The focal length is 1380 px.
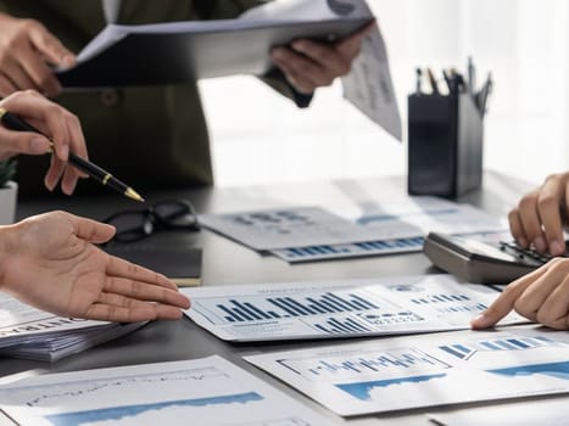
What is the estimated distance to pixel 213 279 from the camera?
1603 millimetres

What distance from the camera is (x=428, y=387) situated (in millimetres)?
1168

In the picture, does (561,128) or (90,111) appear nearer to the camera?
(90,111)

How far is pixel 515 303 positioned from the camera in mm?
1375

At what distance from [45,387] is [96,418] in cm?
10

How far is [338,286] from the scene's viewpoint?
5.07ft

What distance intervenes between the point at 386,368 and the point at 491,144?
271 cm

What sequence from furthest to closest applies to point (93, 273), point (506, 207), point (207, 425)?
point (506, 207), point (93, 273), point (207, 425)

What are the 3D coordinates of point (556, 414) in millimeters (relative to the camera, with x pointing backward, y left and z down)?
(-1105, -217, 161)

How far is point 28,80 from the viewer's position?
194 centimetres

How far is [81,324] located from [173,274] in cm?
28

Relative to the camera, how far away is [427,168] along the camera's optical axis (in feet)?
6.93

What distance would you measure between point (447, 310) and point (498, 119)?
2489mm

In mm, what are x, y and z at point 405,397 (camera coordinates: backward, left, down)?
(-1138, -99, 152)

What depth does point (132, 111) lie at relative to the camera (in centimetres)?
221

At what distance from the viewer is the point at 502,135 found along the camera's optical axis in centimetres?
385

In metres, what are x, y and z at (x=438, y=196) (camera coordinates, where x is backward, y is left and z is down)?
(-2.12, -0.24, -0.03)

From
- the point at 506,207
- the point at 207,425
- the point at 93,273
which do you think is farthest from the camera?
the point at 506,207

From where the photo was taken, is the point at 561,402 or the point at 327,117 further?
the point at 327,117

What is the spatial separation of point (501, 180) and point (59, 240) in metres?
1.12

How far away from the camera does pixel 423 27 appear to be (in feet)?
11.9

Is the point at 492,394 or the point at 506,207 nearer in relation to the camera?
the point at 492,394

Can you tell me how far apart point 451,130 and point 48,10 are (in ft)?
2.18
